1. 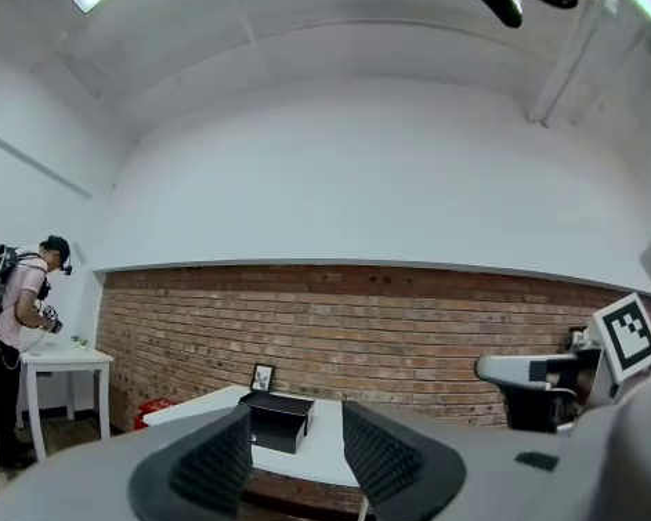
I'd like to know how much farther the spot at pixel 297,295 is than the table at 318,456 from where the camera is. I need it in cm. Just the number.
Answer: 68.7
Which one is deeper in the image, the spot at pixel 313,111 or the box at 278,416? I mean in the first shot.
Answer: spot at pixel 313,111
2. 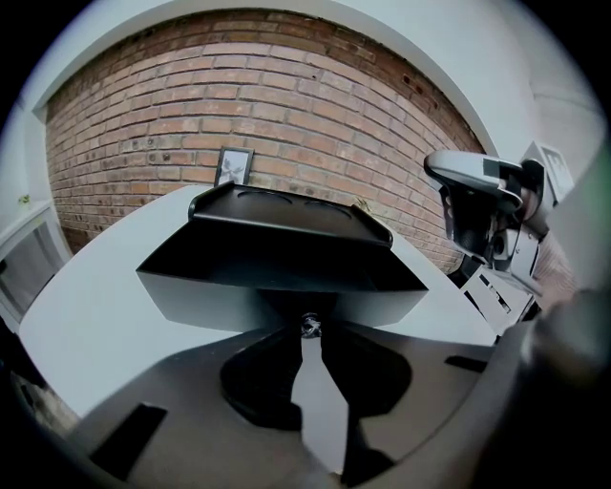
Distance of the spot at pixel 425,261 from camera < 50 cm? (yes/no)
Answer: Yes
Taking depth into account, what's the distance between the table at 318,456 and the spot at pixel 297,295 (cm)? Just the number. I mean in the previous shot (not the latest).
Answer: 76.7
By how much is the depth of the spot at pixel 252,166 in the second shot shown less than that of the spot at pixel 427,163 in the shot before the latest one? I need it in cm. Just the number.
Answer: 65.8
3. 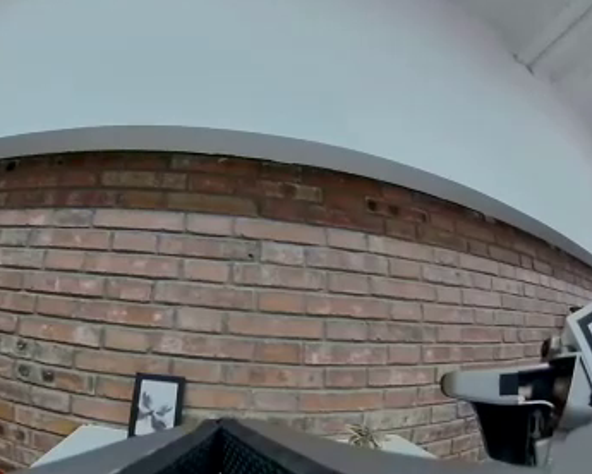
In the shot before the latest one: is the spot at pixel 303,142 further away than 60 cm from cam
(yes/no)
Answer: No
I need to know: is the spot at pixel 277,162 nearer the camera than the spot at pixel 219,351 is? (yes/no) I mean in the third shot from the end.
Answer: No
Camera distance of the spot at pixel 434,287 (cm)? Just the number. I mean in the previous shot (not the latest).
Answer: 24.5
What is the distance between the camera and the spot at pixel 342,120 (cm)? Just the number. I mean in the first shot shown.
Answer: 129.2
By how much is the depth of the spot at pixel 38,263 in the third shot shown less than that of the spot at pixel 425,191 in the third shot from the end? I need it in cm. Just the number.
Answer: 61.3
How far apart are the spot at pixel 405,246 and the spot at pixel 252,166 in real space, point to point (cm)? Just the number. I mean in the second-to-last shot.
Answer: 56.9
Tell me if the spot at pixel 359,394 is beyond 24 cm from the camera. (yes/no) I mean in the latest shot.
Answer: Yes
